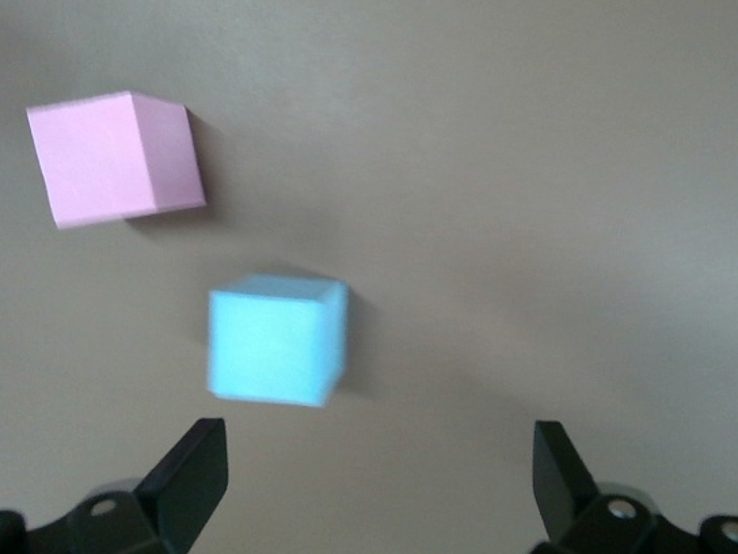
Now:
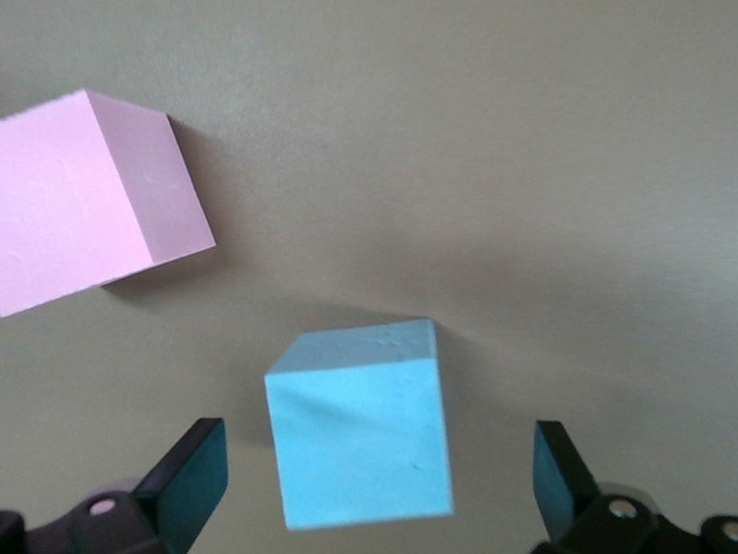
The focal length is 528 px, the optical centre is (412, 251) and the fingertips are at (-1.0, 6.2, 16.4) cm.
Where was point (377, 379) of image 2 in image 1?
[281, 308]
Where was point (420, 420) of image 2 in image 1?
[304, 340]
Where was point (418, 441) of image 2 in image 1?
[301, 354]
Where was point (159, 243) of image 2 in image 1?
[162, 196]
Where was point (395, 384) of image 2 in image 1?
[292, 314]
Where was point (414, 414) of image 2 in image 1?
[301, 336]
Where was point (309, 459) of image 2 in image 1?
[232, 351]
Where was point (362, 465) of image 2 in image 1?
[265, 362]
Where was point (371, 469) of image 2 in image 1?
[269, 365]
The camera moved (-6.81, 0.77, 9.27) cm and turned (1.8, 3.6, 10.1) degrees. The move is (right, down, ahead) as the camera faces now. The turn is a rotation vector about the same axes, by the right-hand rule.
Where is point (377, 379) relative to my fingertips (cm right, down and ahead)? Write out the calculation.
Match in image 1: (281, 308)
Lens distortion: small
With the camera's turn undone = (281, 308) rotated by (-1.8, -3.6, -10.1) degrees = (259, 351)
Disparity in x = 259 - 377 = -118 px
Pixels from centre = 259 - 412 = -153 px
Depth = (focal length * move right - pixels from centre * move ahead) / disparity = (528 * (-6.81) - (-153) * 9.27) / (-118) = (-3595.68 - (-1418.31)) / (-118) = -2177.37 / (-118) = 18.5 cm
Right of the camera = (x - centre x) * depth / focal length = (377 - 412) * 18.5 / 528 = -1.2 cm
Down from the camera = (y - centre y) * depth / focal length = (379 - 251) * 18.5 / 528 = 4.5 cm
Offset = (right, down, depth) - fingertips = (-1.2, 4.5, 18.5) - (-1.0, 6.2, 16.4) = (-0.2, -1.7, 2.1) cm
Would closing now pinch that exact spot? no
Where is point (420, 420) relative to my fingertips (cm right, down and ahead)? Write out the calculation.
Match in image 1: (304, 340)
Lens distortion: small
With the camera's turn undone = (304, 340) rotated by (-1.8, -3.6, -10.1) degrees = (288, 379)
Disparity in x = 288 - 420 = -132 px
Pixels from centre = 288 - 412 = -124 px
Depth = (focal length * move right - pixels from centre * move ahead) / disparity = (528 * (-6.81) - (-124) * 9.27) / (-132) = (-3595.68 - (-1149.48)) / (-132) = -2446.2 / (-132) = 18.5 cm
Right of the camera = (x - centre x) * depth / focal length = (420 - 412) * 18.5 / 528 = 0.3 cm
Down from the camera = (y - centre y) * depth / focal length = (420 - 251) * 18.5 / 528 = 5.9 cm
Offset = (right, down, depth) - fingertips = (0.3, 5.9, 18.5) - (-1.0, 6.2, 16.4) = (1.3, -0.3, 2.1) cm
Would closing now pinch that exact spot? no
